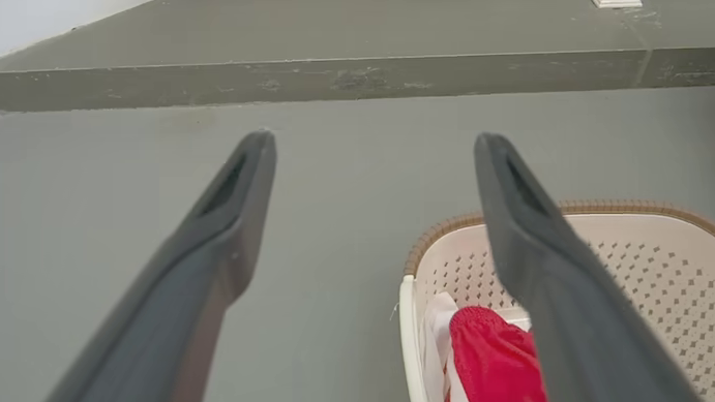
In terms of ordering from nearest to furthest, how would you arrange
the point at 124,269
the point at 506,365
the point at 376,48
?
1. the point at 506,365
2. the point at 124,269
3. the point at 376,48

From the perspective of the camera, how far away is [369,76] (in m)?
0.735

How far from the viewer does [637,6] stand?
780mm

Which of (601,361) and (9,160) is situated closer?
(601,361)

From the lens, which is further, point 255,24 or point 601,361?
point 255,24

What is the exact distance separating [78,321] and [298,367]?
243 mm

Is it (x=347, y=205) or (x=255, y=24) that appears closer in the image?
(x=347, y=205)

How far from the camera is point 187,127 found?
2.436ft

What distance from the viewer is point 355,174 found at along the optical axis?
2.202ft

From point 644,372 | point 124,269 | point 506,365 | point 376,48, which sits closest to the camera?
point 644,372

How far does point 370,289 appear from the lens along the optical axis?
56.6 cm

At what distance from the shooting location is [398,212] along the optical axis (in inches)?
24.77

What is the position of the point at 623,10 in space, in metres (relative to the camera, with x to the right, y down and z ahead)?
(0.429, -0.304, 0.774)

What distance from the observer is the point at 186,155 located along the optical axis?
0.707 metres

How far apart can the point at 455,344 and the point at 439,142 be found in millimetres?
339

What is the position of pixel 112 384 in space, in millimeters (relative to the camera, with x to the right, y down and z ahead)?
(-29, 22, 64)

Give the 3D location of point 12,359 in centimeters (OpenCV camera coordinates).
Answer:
(-34.7, 15.9, 53.1)

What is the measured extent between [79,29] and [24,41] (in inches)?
3.24

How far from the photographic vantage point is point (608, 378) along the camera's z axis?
6.6 cm

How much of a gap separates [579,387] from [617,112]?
0.762 m

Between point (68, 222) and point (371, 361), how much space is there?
1.354 ft

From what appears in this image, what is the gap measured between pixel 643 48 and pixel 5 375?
0.880m

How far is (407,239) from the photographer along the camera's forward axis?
0.606 metres
